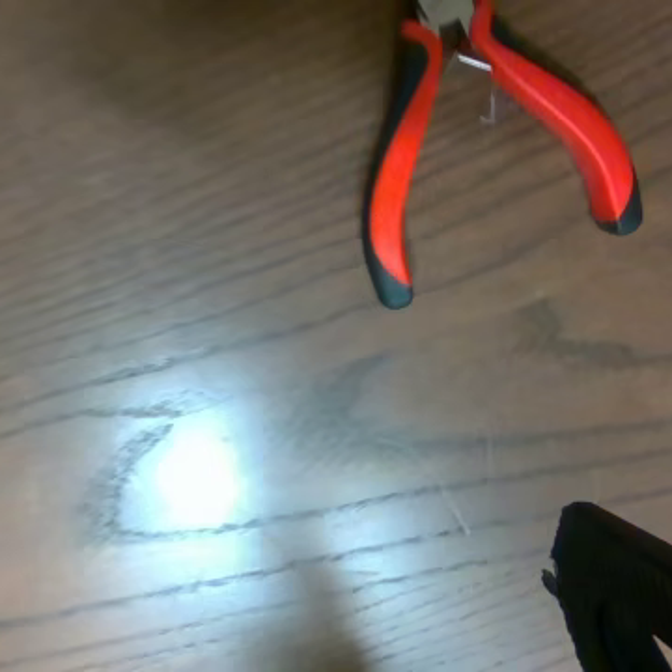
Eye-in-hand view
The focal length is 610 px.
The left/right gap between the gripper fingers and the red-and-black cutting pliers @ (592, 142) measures 9.5 cm right.
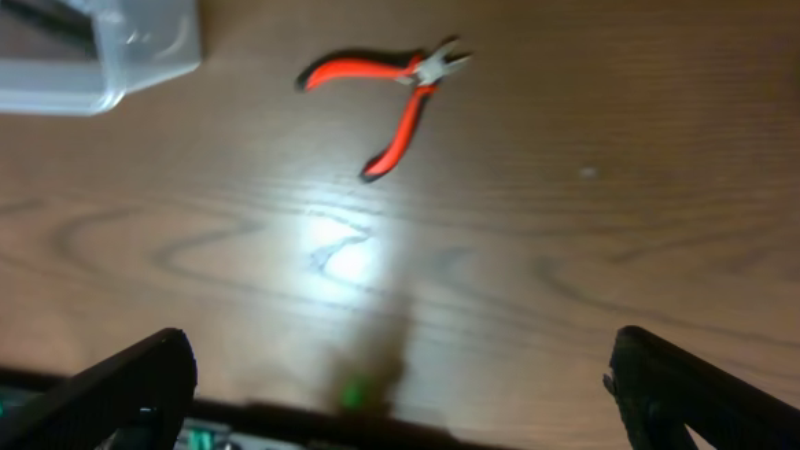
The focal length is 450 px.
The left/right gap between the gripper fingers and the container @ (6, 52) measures 29.0 cm left.
